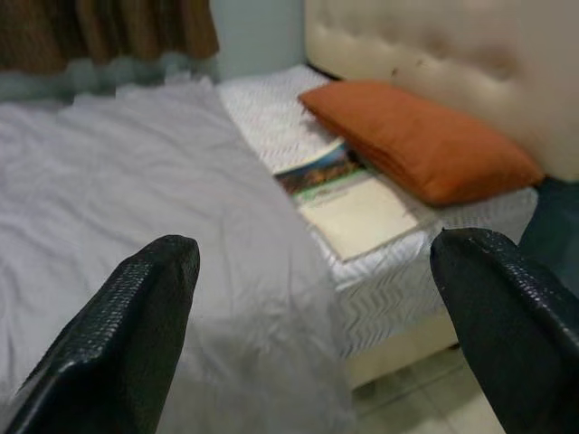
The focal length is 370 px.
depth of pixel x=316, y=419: 53.1cm.
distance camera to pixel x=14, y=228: 57.7cm.
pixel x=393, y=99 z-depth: 72.3cm.
